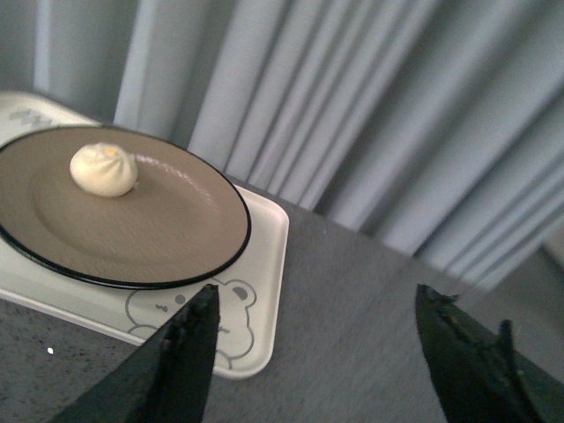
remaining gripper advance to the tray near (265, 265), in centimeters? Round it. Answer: 25
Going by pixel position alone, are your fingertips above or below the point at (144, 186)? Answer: Below
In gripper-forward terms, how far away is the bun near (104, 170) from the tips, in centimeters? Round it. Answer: 22
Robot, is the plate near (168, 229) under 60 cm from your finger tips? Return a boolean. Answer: True
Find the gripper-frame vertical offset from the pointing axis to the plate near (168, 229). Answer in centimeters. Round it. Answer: down by 12
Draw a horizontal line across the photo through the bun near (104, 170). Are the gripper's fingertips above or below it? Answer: Below
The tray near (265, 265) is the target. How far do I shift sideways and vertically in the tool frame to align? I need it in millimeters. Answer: left by 28, down by 182
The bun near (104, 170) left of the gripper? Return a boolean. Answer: True
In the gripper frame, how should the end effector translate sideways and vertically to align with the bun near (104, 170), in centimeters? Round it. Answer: left by 17, down by 5
